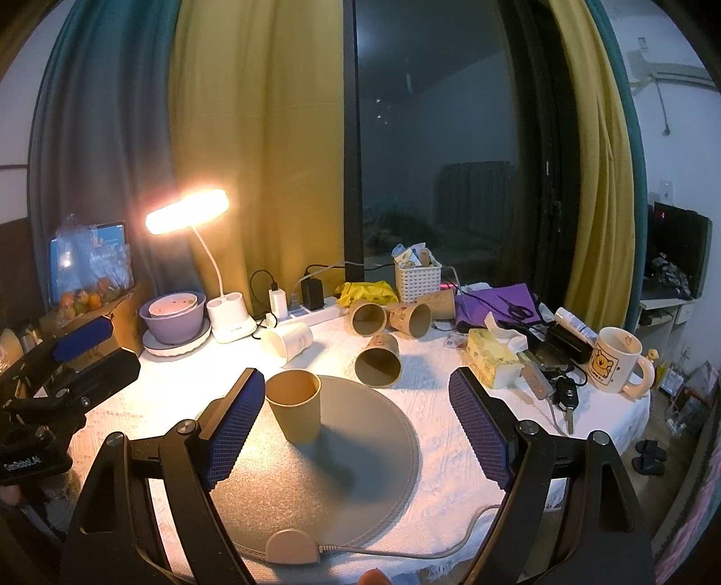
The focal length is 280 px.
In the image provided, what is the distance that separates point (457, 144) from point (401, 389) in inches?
32.17

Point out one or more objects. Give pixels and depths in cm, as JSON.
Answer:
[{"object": "round grey mat", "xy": [352, 468], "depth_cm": 27.3}, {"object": "upright tan paper cup", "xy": [293, 412], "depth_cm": 28.0}]

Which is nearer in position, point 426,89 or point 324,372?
point 324,372

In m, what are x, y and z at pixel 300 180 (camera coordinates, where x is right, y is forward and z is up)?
(-0.121, 0.542, 0.243)

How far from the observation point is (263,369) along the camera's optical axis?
466mm

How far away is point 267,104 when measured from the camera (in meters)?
0.48

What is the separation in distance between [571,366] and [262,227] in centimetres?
69.9

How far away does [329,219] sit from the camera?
0.60 meters

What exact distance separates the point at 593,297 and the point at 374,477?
40.10 inches

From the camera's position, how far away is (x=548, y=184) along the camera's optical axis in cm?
82.0

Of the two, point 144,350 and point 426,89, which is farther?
point 426,89

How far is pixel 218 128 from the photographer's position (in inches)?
17.02

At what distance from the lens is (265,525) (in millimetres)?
195

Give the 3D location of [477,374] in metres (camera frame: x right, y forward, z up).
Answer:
(0.198, 0.418, -0.129)

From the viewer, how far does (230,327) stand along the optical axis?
22.89 inches

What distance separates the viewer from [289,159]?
0.52m

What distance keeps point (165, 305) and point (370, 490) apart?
0.57 m

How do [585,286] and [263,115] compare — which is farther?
[585,286]
